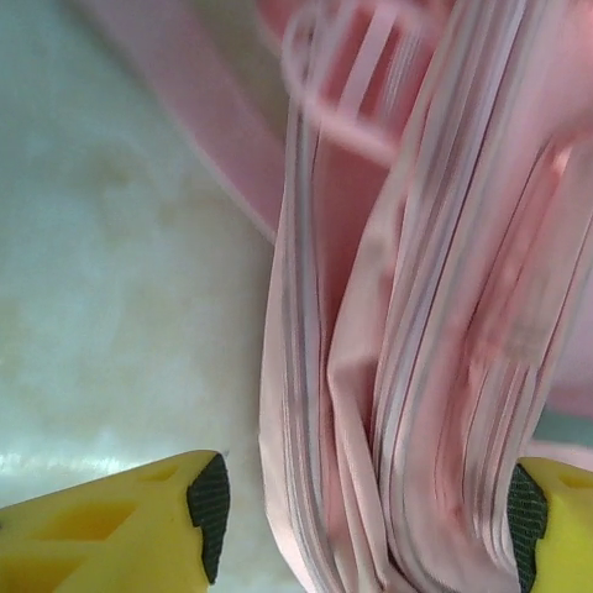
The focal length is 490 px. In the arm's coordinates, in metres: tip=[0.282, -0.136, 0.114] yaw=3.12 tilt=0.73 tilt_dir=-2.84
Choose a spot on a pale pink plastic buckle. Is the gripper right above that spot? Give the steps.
Pale pink plastic buckle: pixel (357, 58)
Going straight down, the gripper lands at: (179, 344)
Gap right in the image ≈ 0.046 m
Gap up in the image ≈ 0.091 m
Image right, in the arm's axes = (cos(yaw), sin(yaw)) = (cos(3.12), sin(3.12)) = (-1.000, 0.022)
Image up, in the arm's axes = (-sin(yaw), cos(yaw)) = (-0.022, -1.000)
Move = gap right × image right + gap up × image up = 0.046 × (-1.000, 0.022) + 0.091 × (-0.022, -1.000) = (-0.048, -0.090) m
Target = tip + move = (0.282, -0.136) + (-0.048, -0.090) = (0.234, -0.226) m
Distance to move = √((-0.048)² + (-0.090)²) = 0.102 m
Lined up (within 0.02 m)? 0.102 ≥ 0.02, so no
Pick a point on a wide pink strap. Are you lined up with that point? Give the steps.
Wide pink strap: pixel (159, 36)
Going straight down, the gripper lands at: (179, 344)
Gap right in the image ≈ 0.001 m
Gap up in the image ≈ 0.097 m
Image right, in the arm's axes = (cos(yaw), sin(yaw)) = (cos(3.12), sin(3.12)) = (-1.000, 0.022)
Image up, in the arm's axes = (-sin(yaw), cos(yaw)) = (-0.022, -1.000)
Move = gap right × image right + gap up × image up = 0.001 × (-1.000, 0.022) + 0.097 × (-0.022, -1.000) = (-0.003, -0.097) m
Target = tip + move = (0.282, -0.136) + (-0.003, -0.097) = (0.279, -0.233) m
Distance to move = √((-0.003)² + (-0.097)²) = 0.097 m
Lined up (within 0.02 m)? 0.097 ≥ 0.02, so no
